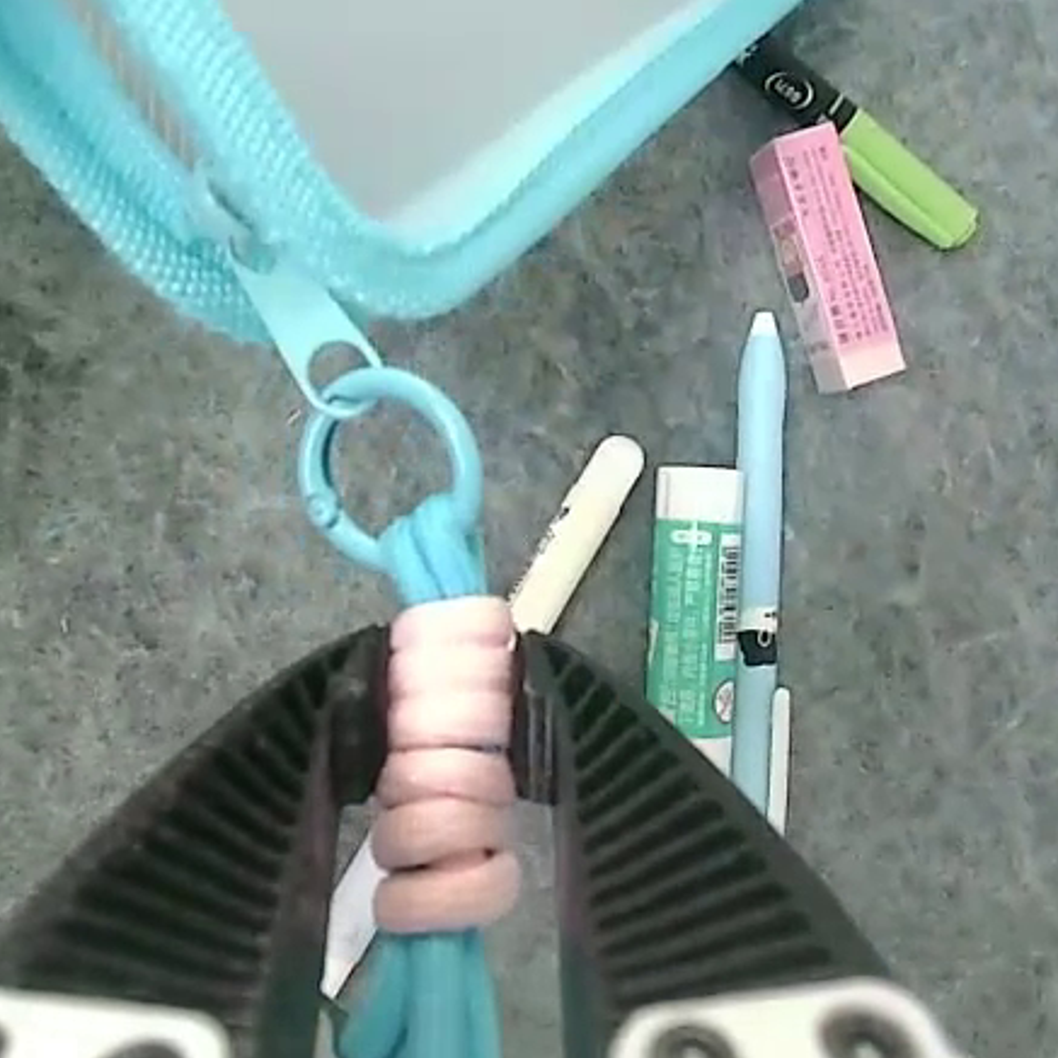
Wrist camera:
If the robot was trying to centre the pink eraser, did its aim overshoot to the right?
no

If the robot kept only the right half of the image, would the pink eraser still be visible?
yes

